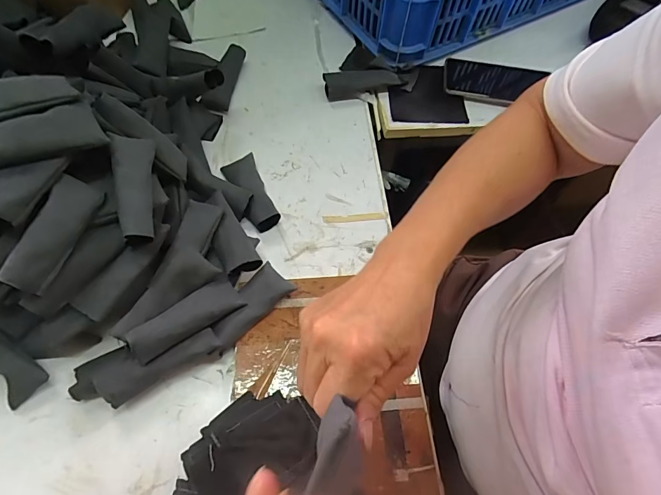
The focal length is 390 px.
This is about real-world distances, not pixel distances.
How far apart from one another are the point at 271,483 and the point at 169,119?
44.3cm

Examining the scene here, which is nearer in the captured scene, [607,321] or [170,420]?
[607,321]

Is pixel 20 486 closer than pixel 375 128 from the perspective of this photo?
Yes

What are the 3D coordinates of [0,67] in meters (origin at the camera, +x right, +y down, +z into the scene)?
(-0.340, -0.185, 0.403)

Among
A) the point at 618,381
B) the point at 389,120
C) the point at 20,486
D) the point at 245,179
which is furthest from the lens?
the point at 389,120

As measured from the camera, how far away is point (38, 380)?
0.360 metres

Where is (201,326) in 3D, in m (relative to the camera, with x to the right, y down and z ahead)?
(-0.121, 0.074, 0.368)

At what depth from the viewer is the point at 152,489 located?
340 millimetres

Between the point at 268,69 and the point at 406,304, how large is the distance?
0.483m

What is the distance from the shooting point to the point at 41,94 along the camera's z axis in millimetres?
332

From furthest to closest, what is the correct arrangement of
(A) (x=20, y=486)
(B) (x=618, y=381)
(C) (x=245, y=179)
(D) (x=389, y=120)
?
(D) (x=389, y=120)
(C) (x=245, y=179)
(A) (x=20, y=486)
(B) (x=618, y=381)

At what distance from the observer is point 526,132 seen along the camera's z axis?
0.305 m

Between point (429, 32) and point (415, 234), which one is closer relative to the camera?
point (415, 234)

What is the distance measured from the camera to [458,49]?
1.971 ft

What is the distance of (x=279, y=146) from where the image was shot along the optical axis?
1.705 ft

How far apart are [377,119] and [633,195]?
0.368 meters

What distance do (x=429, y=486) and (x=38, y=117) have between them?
453 mm

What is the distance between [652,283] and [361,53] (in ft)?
1.655

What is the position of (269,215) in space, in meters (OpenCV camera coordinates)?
(-0.069, -0.036, 0.442)

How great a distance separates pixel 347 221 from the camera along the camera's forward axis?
1.554ft

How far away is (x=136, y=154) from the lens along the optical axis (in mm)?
372

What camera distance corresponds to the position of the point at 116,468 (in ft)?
1.135

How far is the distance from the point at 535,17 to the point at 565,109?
0.493 metres
